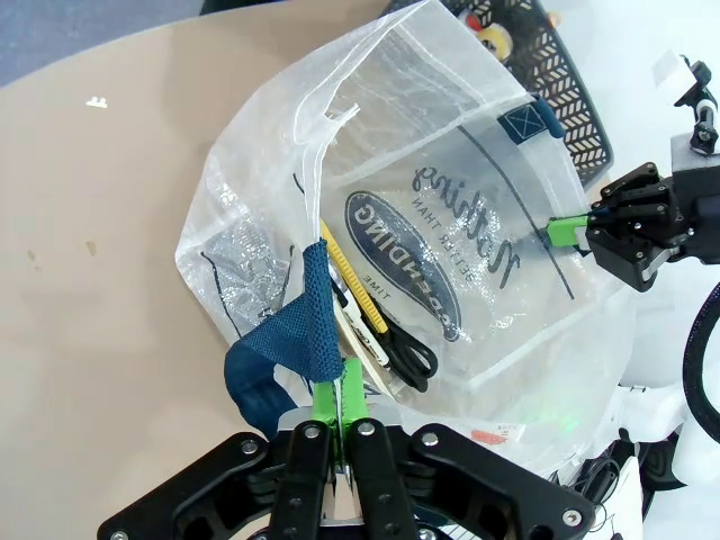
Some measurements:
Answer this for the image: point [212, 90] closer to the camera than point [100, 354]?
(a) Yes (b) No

(b) No

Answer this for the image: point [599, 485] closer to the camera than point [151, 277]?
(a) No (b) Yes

(a) No

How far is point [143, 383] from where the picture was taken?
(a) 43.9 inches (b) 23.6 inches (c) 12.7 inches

(c) 12.7 inches

